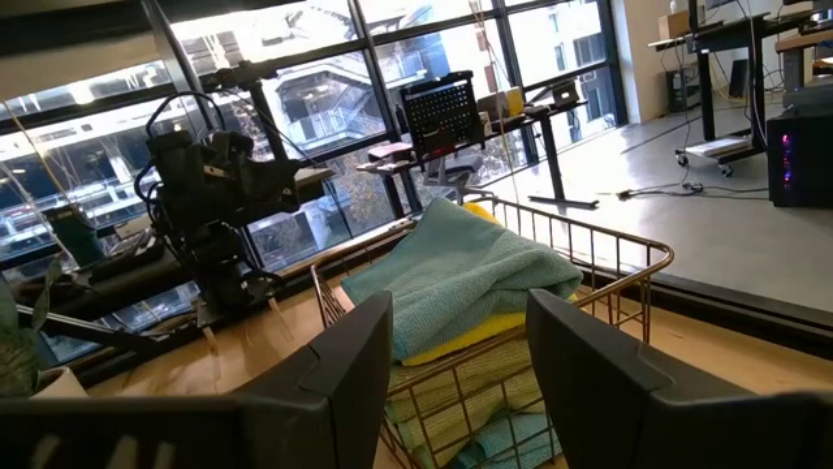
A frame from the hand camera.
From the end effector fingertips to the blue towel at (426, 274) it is 25.9cm.
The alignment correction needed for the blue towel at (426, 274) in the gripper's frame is 0.7cm left and 10.4cm down.
